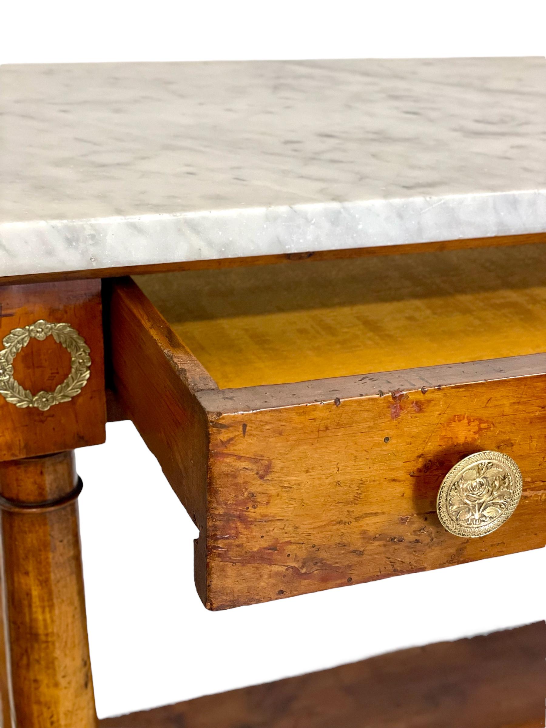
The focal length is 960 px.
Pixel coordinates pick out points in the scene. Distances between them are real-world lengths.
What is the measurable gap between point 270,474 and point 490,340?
1.10 feet

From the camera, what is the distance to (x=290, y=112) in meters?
0.90

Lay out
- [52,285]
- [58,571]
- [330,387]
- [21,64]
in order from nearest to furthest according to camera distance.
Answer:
[330,387]
[52,285]
[58,571]
[21,64]

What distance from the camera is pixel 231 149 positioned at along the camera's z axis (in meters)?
0.76

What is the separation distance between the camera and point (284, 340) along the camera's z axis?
80cm

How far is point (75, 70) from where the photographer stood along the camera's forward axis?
104cm

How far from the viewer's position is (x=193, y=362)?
0.60m

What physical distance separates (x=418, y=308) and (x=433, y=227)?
220 mm

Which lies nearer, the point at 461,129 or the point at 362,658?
the point at 461,129

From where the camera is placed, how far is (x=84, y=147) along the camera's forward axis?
2.46 ft

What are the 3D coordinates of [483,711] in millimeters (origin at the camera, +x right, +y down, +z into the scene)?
(283, 466, 1291)

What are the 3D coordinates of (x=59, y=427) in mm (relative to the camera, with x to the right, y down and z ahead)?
(-164, 49, 738)

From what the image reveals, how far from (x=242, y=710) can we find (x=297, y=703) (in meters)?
0.07

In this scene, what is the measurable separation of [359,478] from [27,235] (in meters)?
0.25

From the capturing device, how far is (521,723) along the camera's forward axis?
126 centimetres

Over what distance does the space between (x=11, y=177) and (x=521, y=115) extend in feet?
1.65

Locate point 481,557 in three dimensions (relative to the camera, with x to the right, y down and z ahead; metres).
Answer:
(0.14, 0.13, 0.66)

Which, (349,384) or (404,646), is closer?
(349,384)

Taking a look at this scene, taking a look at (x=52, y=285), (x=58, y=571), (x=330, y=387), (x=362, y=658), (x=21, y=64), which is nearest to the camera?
(x=330, y=387)

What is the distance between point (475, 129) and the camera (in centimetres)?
86

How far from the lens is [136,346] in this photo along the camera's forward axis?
2.21 ft

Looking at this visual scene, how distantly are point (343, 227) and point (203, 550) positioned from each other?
24 cm

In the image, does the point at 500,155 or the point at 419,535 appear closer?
the point at 419,535
